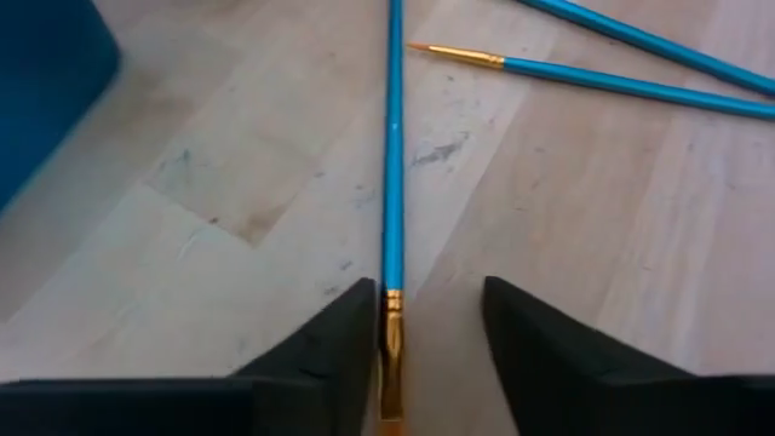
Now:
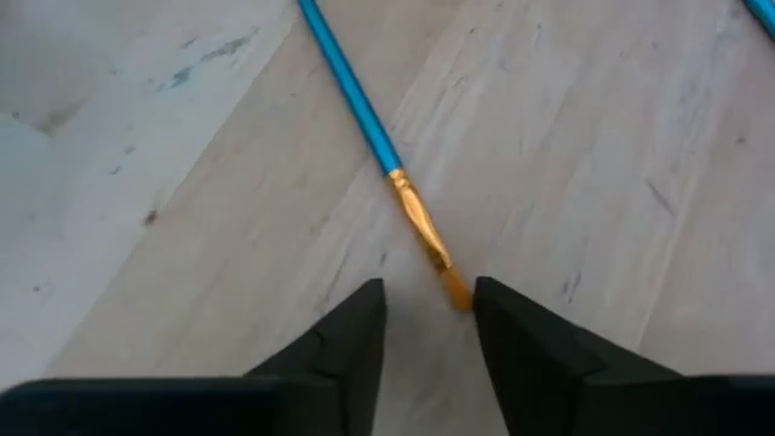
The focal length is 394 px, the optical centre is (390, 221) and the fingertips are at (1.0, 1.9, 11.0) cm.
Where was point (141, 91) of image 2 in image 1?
[348, 198]
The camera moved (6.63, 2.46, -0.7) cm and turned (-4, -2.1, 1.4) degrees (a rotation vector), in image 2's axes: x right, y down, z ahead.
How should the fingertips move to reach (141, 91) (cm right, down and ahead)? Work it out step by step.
In image 1: (348, 198)
Lens distortion: small
With the camera's turn undone = (348, 198) rotated by (4, 2.1, -1.4) degrees = (361, 171)
Parallax in x = 361 − 141 = 220 px
Pixels from centre = 361 − 390 = -29 px
Depth = (focal length × move right − pixels from centre × move ahead) / parallax = (394 × 6.63 − (-29) × (-0.7)) / 220 = (2612.22 − 20.3) / 220 = 2591.92 / 220 = 11.8 cm
Right of the camera ≈ -7.6 cm
Down from the camera ≈ -4.0 cm
Offset = (right, down, depth) − fingertips = (-7.6, -4.0, 11.8) − (1.0, 1.9, 11.0) = (-8.6, -5.9, 0.8) cm
Would the fingertips close on that exact spot? no
